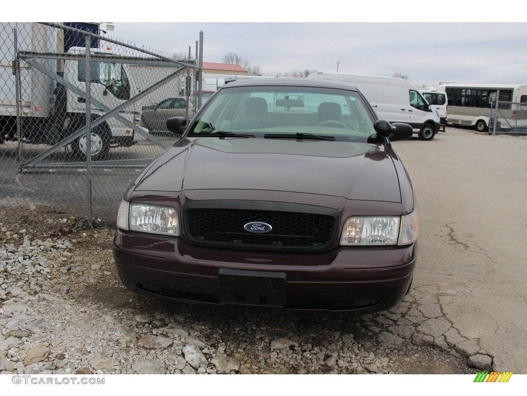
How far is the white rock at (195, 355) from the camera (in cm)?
261.7
